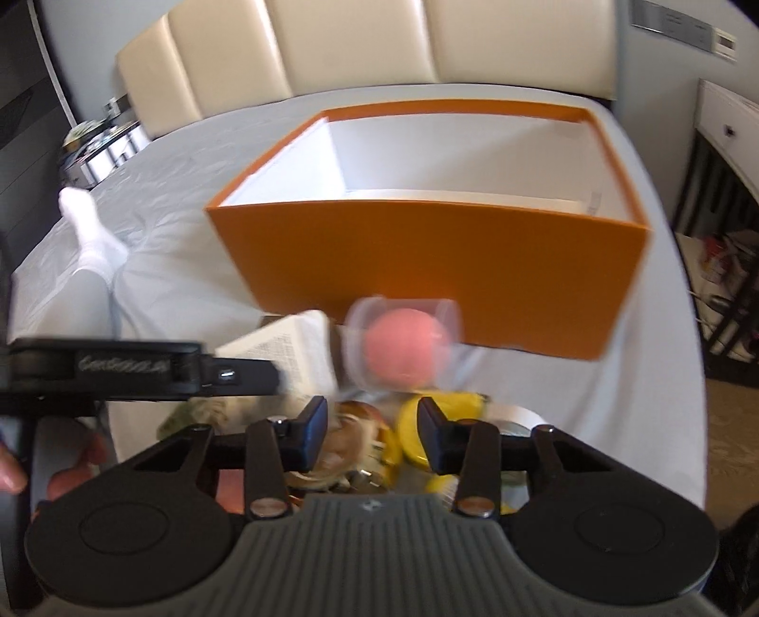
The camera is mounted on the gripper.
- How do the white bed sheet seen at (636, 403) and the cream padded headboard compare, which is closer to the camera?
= white bed sheet
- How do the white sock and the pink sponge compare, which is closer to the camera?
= pink sponge
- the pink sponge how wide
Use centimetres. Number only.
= 5.1
